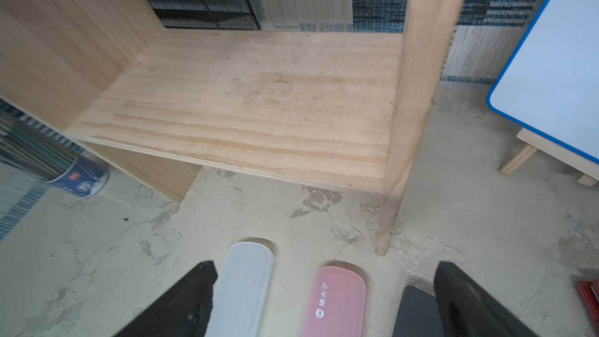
gripper aim correction toward the pink case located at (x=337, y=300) - 0.015 m right, 0.245 m down.
approach-axis distance from fingertips to the pink case - 0.141 m.
